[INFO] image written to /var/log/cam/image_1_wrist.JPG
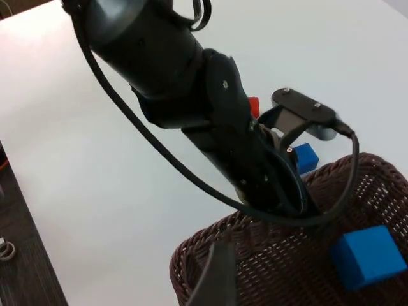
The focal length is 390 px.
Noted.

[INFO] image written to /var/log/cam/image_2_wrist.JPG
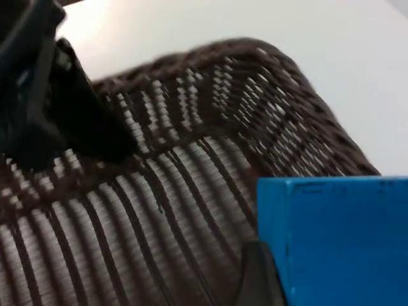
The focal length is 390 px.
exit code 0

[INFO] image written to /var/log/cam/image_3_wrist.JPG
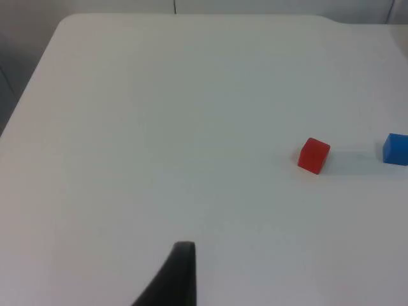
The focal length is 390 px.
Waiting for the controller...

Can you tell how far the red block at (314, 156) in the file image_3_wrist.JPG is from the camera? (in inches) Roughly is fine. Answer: Depth: 19in.
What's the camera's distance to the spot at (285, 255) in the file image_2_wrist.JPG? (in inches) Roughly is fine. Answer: Somewhere near 3in.
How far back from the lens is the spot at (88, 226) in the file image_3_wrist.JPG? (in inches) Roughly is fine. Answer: Its depth is about 18in.
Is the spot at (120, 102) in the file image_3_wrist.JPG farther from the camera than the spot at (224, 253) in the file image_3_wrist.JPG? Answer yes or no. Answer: yes
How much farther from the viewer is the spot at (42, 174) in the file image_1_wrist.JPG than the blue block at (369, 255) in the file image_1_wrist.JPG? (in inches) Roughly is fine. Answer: 5in.
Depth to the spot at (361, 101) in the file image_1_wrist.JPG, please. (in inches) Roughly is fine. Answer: 24in.
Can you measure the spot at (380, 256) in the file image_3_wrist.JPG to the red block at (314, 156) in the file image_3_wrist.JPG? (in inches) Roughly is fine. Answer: The distance is about 5in.
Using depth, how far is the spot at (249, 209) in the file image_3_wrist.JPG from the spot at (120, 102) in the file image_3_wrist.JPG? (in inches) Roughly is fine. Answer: Estimated: 10in.
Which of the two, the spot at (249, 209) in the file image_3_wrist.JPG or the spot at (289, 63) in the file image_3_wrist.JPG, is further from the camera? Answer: The spot at (289, 63) in the file image_3_wrist.JPG sits farther back.
